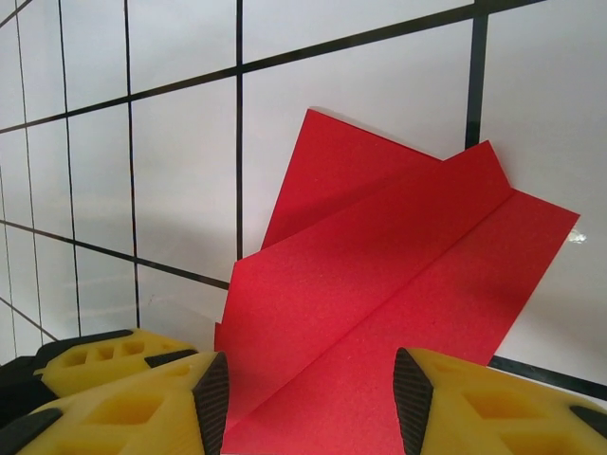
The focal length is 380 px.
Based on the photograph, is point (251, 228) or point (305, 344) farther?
point (251, 228)

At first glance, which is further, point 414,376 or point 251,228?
point 251,228

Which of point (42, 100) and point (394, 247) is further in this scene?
point (42, 100)

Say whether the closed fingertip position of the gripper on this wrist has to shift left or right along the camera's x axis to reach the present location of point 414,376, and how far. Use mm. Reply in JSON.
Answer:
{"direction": "right", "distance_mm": 22}

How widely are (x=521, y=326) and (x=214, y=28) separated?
17.2 centimetres

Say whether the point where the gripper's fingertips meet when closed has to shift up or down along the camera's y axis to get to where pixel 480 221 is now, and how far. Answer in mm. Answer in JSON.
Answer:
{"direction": "up", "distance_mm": 37}

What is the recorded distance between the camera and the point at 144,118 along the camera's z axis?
0.712 feet

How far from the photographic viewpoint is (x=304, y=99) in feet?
0.471

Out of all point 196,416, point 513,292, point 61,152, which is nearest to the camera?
point 196,416

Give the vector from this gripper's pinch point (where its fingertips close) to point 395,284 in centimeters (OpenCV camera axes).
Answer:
(2.8, -1.7, 3.0)

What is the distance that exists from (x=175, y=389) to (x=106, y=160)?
8.88 inches

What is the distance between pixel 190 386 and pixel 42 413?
2.4 centimetres

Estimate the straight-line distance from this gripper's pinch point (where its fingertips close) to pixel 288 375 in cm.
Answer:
6.5

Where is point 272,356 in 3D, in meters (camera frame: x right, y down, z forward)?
(-0.013, 0.052, 0.155)

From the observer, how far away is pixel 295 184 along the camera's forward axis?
0.150 meters

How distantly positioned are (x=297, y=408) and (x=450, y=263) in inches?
3.55

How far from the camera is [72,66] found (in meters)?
0.273

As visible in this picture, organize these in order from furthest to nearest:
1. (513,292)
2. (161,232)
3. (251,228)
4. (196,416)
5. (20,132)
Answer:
(20,132), (161,232), (251,228), (513,292), (196,416)

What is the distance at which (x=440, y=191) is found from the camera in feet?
0.362

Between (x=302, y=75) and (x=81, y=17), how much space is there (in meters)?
0.211

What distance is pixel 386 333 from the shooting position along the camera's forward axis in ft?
0.421

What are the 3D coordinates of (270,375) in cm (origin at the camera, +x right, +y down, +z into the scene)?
(-1.4, 6.1, 15.9)

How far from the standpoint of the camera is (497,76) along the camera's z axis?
0.102 meters

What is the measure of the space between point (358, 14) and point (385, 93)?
0.030m

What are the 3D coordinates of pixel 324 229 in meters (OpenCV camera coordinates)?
(0.008, -0.001, 0.131)

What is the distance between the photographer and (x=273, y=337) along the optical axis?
0.151 meters

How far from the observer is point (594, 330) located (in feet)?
0.307
